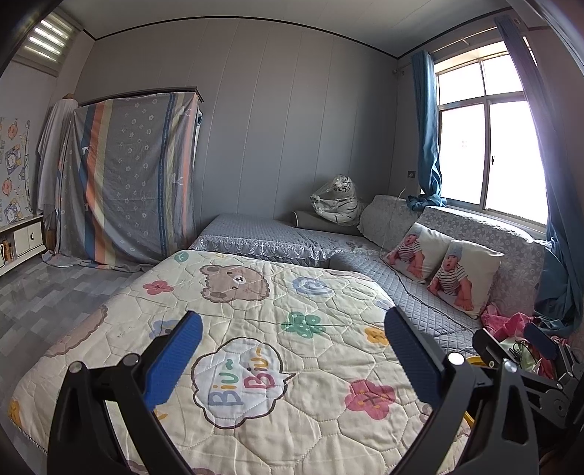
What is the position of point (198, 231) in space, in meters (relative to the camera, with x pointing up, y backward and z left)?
(0.074, -2.293, 1.000)

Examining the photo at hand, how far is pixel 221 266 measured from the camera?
69.3cm

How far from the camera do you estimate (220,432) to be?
186 millimetres

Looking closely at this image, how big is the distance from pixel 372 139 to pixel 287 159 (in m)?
1.081

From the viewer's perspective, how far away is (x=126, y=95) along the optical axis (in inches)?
55.04

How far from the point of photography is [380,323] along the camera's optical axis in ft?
1.549

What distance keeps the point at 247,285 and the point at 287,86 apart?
238.7 cm

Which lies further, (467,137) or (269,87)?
(269,87)

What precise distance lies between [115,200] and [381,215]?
8.305ft

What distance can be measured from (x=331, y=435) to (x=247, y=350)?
20.9 cm

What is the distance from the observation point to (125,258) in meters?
1.714

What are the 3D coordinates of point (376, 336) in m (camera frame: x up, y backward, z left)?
(-0.208, -0.425, -0.180)

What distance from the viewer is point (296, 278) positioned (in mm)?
687

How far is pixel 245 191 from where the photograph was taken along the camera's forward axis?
235.7 cm

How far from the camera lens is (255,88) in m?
2.084

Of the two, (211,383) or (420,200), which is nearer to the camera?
(211,383)

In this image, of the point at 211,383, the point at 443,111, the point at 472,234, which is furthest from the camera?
the point at 443,111

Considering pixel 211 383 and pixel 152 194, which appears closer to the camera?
pixel 211 383

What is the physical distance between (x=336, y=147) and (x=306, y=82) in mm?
855

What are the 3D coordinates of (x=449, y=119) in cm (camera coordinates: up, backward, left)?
(126.4, -171.8, -163.4)

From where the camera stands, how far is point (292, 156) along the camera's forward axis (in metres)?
2.352

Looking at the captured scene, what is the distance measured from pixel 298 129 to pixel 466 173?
1777 millimetres

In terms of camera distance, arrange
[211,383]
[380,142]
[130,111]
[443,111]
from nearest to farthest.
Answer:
[211,383]
[130,111]
[443,111]
[380,142]
